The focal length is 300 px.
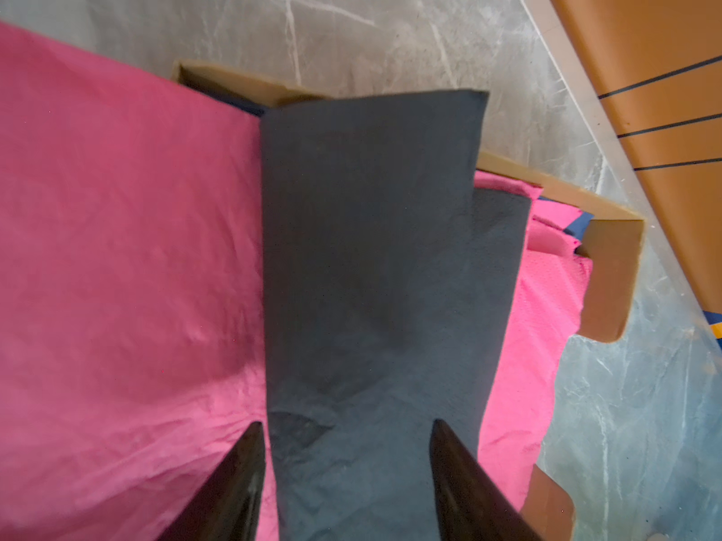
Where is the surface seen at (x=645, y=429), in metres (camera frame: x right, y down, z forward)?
(0.268, 0.141, 0.299)

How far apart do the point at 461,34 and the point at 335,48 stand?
0.073 m

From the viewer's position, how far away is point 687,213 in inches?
10.61

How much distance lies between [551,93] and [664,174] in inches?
5.77

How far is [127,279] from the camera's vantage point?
0.080m

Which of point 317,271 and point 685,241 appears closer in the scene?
point 317,271

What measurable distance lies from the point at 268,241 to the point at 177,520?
0.220 ft

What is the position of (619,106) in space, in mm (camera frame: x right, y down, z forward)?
(194, -116, 234)

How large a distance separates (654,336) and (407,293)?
0.300 metres

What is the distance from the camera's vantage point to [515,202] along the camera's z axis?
0.423ft

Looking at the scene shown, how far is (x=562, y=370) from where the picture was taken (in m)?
0.237

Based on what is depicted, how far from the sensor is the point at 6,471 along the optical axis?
6.9 cm

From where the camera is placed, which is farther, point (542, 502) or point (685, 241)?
point (685, 241)

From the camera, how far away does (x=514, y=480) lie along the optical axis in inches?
6.95

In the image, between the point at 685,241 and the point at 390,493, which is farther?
the point at 685,241

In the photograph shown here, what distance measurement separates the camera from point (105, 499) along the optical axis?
83mm

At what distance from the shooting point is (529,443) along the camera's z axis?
0.175 meters

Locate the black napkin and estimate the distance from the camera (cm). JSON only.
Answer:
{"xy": [372, 280], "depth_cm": 10.4}
